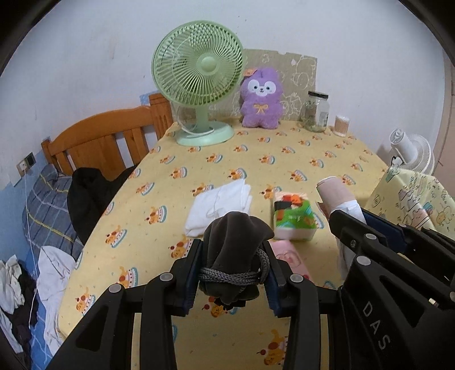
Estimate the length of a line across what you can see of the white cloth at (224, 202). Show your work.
Physical size ≈ 8.7 cm
Opposite edges: (186, 220), (249, 192)
Apparent size = √((249 - 186)² + (220 - 192)²) = 69 px
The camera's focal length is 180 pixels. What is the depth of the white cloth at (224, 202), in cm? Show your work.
Depth = focal length × physical size / apparent size = 180 × 8.7 / 69 = 22.7 cm
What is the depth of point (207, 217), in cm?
19.9
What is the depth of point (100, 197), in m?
0.587
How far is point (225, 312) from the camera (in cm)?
14.9
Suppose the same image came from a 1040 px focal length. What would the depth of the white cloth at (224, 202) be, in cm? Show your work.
Depth = focal length × physical size / apparent size = 1040 × 8.7 / 69 = 131.1 cm
